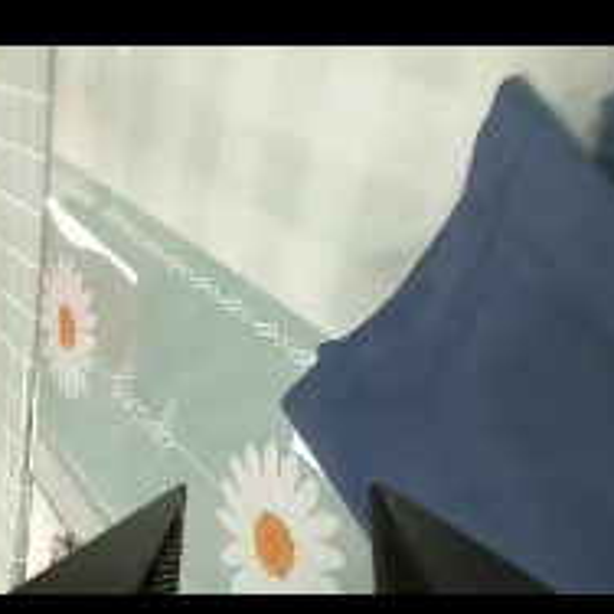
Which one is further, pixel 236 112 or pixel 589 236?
pixel 236 112

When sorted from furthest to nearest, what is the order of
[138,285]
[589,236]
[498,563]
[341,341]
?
[138,285], [341,341], [589,236], [498,563]

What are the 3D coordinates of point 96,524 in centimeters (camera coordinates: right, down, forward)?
(-18.3, 18.8, 63.0)

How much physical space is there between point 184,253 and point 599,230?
27.9 cm

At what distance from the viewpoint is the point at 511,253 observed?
0.894 feet

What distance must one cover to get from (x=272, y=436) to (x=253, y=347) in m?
0.050

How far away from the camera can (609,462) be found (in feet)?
0.826

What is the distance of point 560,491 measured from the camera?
0.871ft

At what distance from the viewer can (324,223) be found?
1.180 ft

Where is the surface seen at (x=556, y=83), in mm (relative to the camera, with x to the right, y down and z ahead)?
(82, -74, 259)

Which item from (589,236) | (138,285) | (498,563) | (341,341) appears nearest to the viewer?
(498,563)

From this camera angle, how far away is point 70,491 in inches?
26.54

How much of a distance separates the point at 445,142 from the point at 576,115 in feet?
0.181

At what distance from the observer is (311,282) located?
1.218ft

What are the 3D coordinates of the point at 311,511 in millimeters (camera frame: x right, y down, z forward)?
(3, 107, 387)

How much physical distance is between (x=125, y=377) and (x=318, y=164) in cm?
26.8

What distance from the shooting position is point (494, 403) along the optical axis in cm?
28.3

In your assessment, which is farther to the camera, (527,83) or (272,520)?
(272,520)

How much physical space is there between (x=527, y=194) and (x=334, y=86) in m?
0.120

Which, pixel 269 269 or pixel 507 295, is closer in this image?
pixel 507 295

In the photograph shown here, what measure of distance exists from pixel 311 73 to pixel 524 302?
0.514ft

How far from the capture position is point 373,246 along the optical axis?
0.335 m

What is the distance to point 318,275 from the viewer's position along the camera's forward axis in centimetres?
36.7
